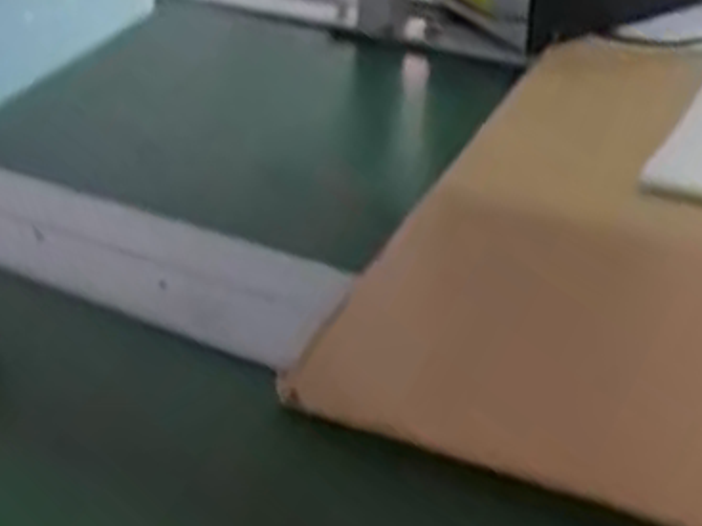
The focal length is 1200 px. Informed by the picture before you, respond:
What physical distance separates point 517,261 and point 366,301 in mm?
87

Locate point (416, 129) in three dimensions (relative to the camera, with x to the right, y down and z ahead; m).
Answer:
(0.054, -0.112, 1.010)

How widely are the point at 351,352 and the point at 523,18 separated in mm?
387

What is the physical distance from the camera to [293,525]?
1.831ft

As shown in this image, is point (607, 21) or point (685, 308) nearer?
point (685, 308)

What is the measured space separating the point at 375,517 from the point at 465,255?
153 millimetres

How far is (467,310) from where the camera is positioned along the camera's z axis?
0.621m

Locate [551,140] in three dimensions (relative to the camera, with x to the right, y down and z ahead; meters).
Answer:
(0.136, -0.084, 0.835)

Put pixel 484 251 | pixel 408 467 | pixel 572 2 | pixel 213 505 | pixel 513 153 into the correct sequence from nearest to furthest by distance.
pixel 213 505
pixel 408 467
pixel 484 251
pixel 513 153
pixel 572 2

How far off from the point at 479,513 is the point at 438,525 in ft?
0.073

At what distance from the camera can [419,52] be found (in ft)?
3.262

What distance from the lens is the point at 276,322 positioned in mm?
660

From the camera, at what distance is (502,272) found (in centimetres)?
64.3

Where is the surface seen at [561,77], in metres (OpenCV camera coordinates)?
(0.152, -0.135, 0.888)

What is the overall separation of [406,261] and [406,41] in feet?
1.207

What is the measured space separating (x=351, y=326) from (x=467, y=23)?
1.503ft

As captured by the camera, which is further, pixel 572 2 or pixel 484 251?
pixel 572 2

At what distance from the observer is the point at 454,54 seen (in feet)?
3.273

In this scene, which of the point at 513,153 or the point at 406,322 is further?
the point at 513,153

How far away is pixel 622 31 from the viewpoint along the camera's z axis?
3.058 ft

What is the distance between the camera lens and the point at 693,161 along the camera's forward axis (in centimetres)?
76.3

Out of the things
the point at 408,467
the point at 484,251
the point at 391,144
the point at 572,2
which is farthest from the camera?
the point at 391,144

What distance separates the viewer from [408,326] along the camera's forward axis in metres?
0.613
